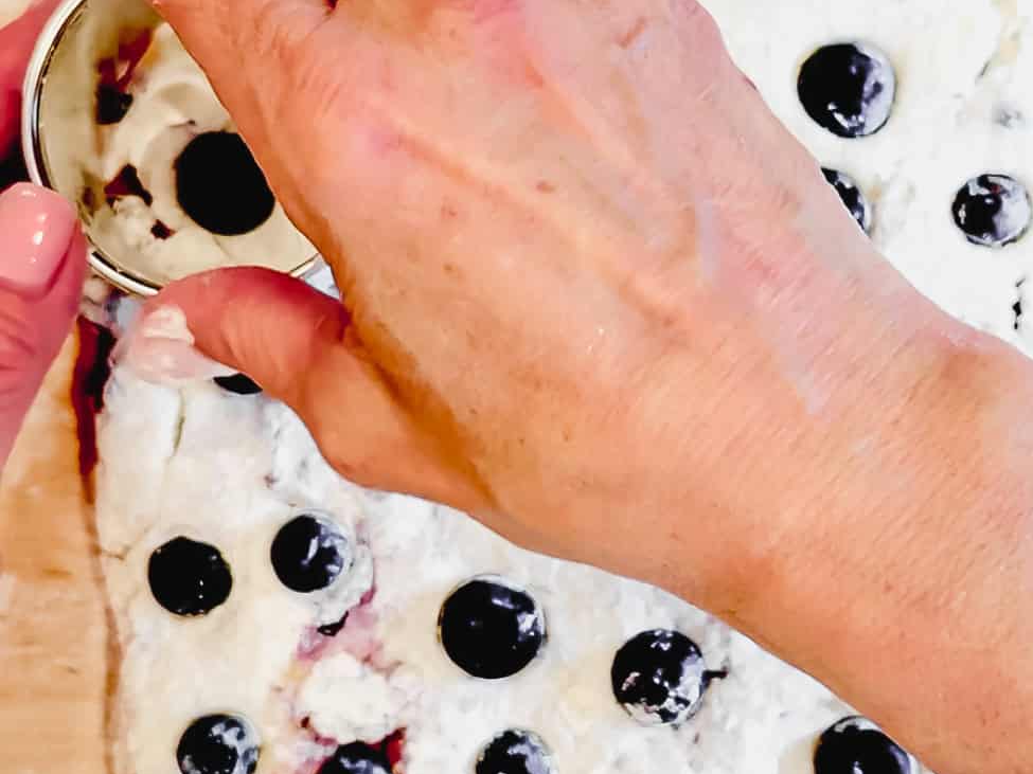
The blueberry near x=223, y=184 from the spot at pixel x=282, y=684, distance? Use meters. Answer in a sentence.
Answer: From the blueberry near x=223, y=184 to the spot at pixel x=282, y=684 it is 0.078 meters.
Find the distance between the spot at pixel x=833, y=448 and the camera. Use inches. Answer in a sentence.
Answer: The spot at pixel x=833, y=448 lies at roughly 10.9 inches from the camera.
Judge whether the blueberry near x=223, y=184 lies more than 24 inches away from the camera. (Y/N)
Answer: N
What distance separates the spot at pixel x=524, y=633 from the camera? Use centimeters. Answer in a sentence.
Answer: From the viewpoint of this photo, the spot at pixel x=524, y=633 is 34.0 centimeters away.
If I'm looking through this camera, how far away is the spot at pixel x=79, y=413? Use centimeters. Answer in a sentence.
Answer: The camera is separated from the spot at pixel x=79, y=413 by 36.3 centimeters.
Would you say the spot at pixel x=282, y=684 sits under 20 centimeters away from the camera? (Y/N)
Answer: N
